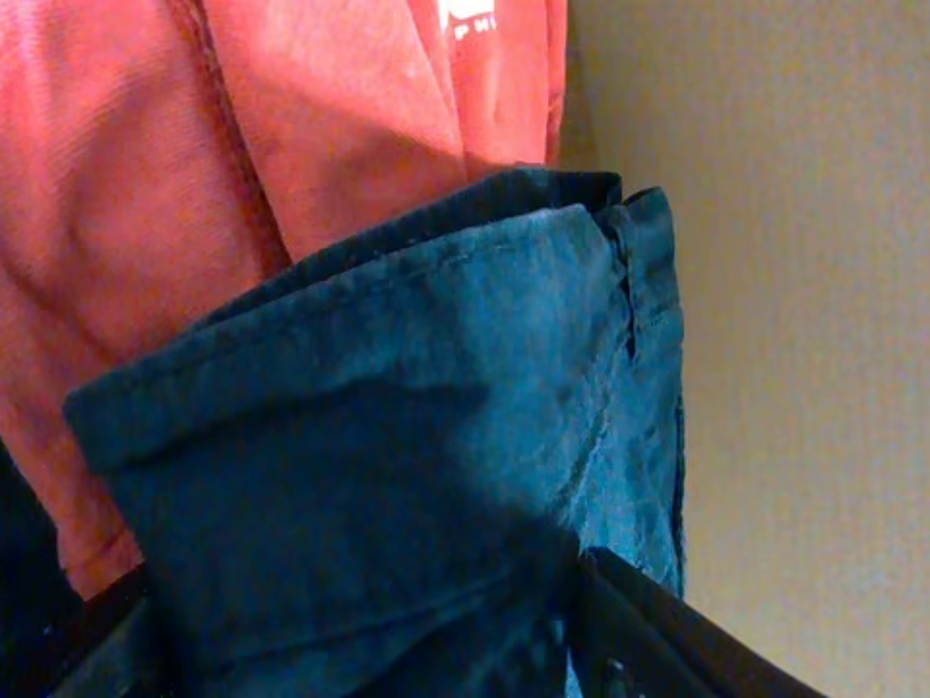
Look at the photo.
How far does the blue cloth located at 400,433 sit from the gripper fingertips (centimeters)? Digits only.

2.8

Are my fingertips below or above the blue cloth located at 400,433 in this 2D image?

below

